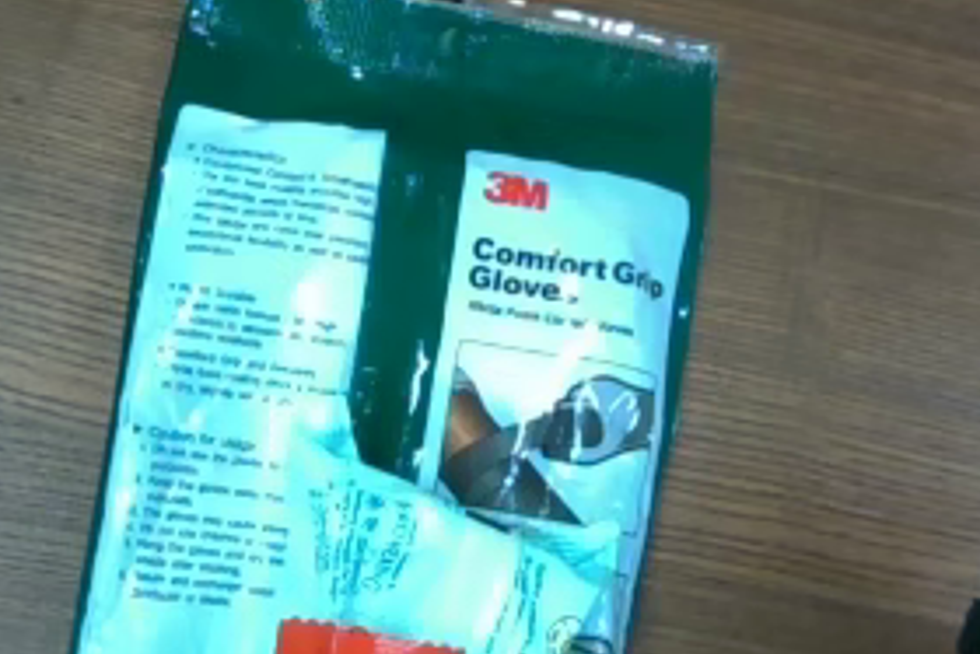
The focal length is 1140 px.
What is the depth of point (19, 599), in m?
0.26
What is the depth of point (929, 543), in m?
0.29
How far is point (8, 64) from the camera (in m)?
0.28
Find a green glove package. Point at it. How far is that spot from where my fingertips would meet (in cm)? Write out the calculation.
Where the fingertips would meet: pixel (377, 645), depth ≈ 9.5 cm
Green glove package: pixel (407, 333), depth ≈ 26.7 cm
Forward = object depth − fingertip depth = 26.7 − 9.5 = 17.2 cm
Right of the fingertips ≈ 0.5 cm
Down from the fingertips ≈ -1.3 cm
Total distance = √(forward² + right² + down²) = √(17.2² + 0.5² + (-1.3)²) = 17.3 cm
